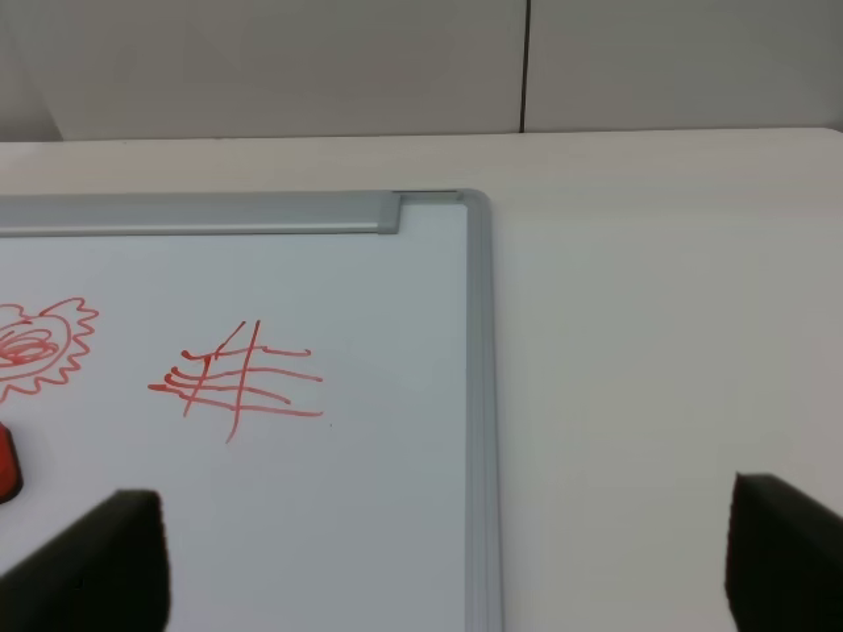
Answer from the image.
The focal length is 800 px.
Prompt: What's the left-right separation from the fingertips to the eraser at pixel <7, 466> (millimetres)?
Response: left: 225mm

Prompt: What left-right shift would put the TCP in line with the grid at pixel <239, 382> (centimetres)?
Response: left: 10.7cm

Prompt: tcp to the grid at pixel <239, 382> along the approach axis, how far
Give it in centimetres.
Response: approx. 34.9cm

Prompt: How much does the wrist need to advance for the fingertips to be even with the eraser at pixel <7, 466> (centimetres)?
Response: approx. 29.0cm

